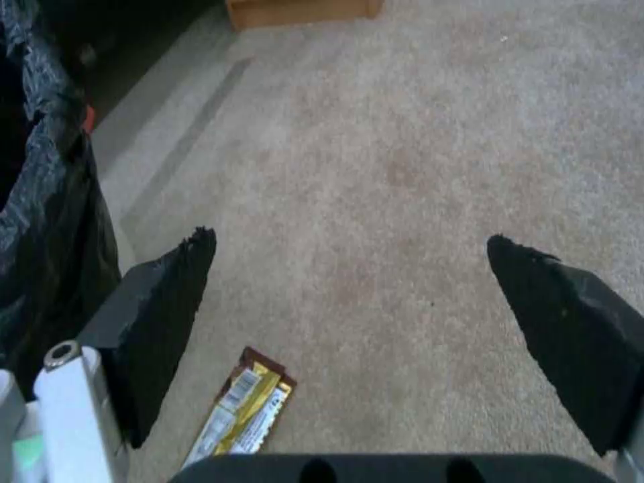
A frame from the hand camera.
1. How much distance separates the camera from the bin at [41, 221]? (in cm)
about 15 centimetres
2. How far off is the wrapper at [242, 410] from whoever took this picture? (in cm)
about 32 centimetres
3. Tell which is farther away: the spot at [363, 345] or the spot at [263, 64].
the spot at [263, 64]
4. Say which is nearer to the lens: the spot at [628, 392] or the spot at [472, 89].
the spot at [628, 392]
